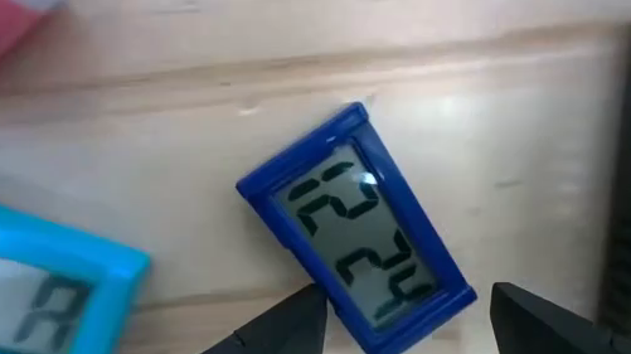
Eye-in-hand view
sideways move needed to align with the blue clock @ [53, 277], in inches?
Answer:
3 in left
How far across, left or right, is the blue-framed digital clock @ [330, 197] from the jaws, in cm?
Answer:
2 cm left
